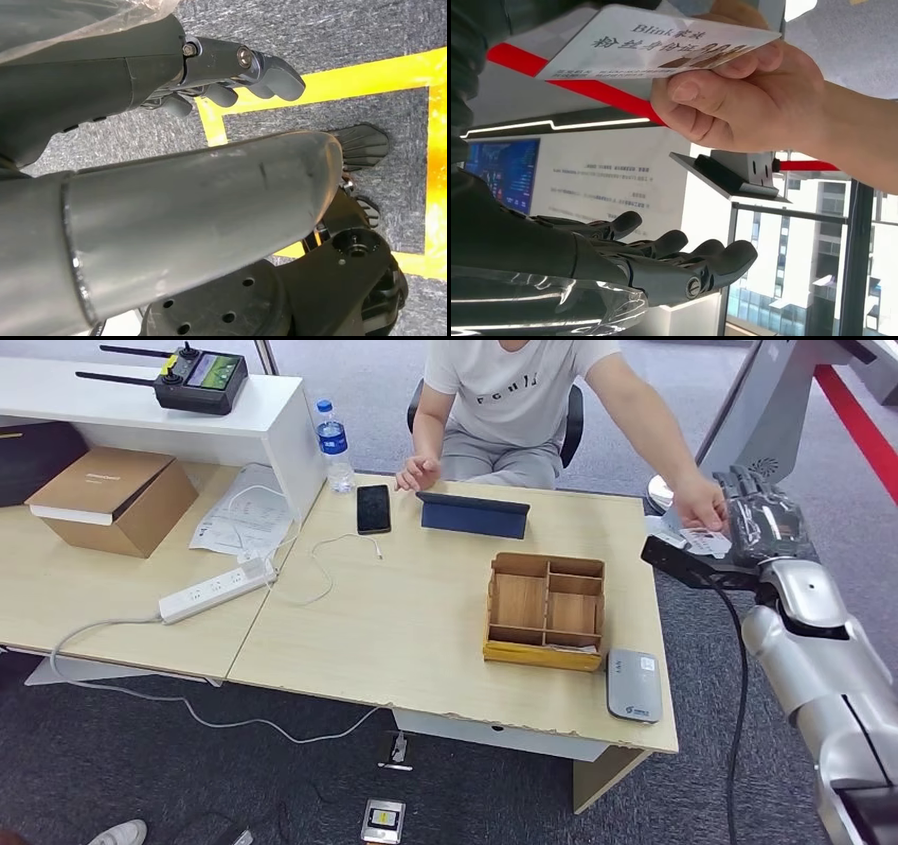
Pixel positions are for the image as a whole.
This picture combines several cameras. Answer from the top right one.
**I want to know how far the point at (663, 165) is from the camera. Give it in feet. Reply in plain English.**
The point at (663, 165) sits about 10.5 feet away.

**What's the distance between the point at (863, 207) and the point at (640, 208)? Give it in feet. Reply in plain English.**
My estimate is 7.2 feet.

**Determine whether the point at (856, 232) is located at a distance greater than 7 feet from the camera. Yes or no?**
Yes.

